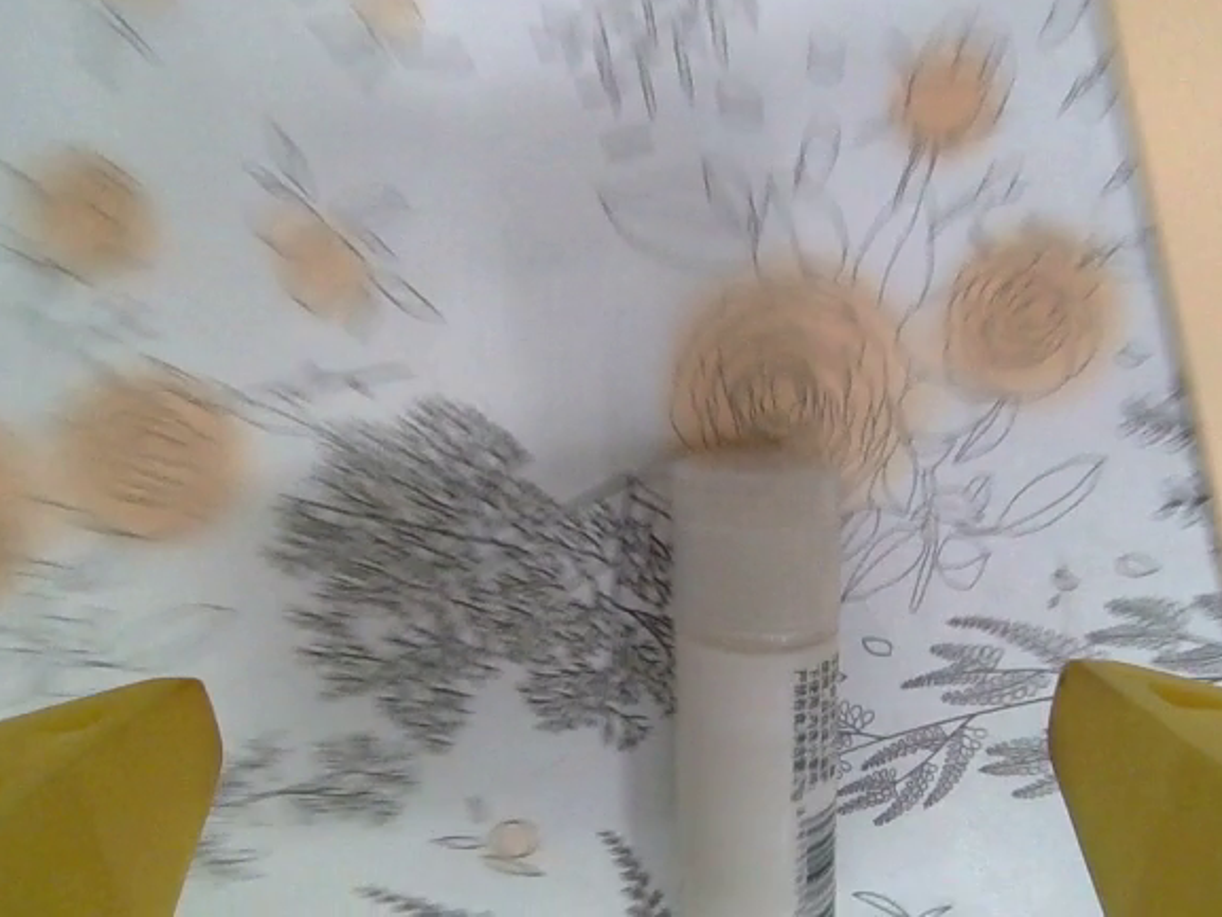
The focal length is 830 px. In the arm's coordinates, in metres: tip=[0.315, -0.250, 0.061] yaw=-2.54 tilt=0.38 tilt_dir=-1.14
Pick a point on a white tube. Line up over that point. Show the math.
White tube: pixel (757, 685)
Spot straight below the gripper: (606, 590)
Offset right in the image ≈ 0.022 m
Offset up in the image ≈ -0.010 m
Image right, in the arm's axes = (cos(yaw), sin(yaw)) = (cos(-2.54), sin(-2.54)) = (-0.824, -0.566)
Image up, in the arm's axes = (-sin(yaw), cos(yaw)) = (0.566, -0.824)
Move = offset right × image right + offset up × image up = 0.022 × (-0.824, -0.566) + (-0.010) × (0.566, -0.824) = (-0.024, -0.004) m
New position = tip + move = (0.315, -0.250) + (-0.024, -0.004) = (0.291, -0.254) m
Distance to move = √((-0.024)² + (-0.004)²) = 0.024 m
Lined up already (within 0.02 m)? 0.024 ≥ 0.02, so no
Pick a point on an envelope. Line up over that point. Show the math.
Envelope: pixel (1197, 198)
Spot straight below the gripper: (606, 590)
Offset right in the image ≈ 0.100 m
Offset up in the image ≈ 0.064 m
Image right, in the arm's axes = (cos(yaw), sin(yaw)) = (cos(-2.54), sin(-2.54)) = (-0.824, -0.566)
Image up, in the arm's axes = (-sin(yaw), cos(yaw)) = (0.566, -0.824)
Move = offset right × image right + offset up × image up = 0.100 × (-0.824, -0.566) + 0.064 × (0.566, -0.824) = (-0.046, -0.109) m
New position = tip + move = (0.315, -0.250) + (-0.046, -0.109) = (0.269, -0.359) m
Distance to move = √((-0.046)² + (-0.109)²) = 0.118 m
Lined up already (within 0.02 m)? 0.118 ≥ 0.02, so no
